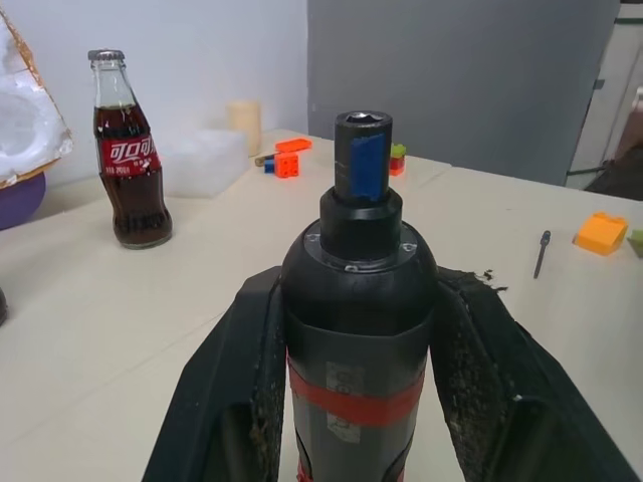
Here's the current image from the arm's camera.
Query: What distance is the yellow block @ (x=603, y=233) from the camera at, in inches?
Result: 15.4 in
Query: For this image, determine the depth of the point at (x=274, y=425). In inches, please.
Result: 2.8 in
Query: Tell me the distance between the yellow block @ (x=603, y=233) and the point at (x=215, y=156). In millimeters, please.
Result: 460 mm
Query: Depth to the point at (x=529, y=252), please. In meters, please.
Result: 0.396 m
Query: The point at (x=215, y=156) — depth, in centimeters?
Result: 53.3 cm
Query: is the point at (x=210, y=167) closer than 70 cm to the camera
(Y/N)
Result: Y
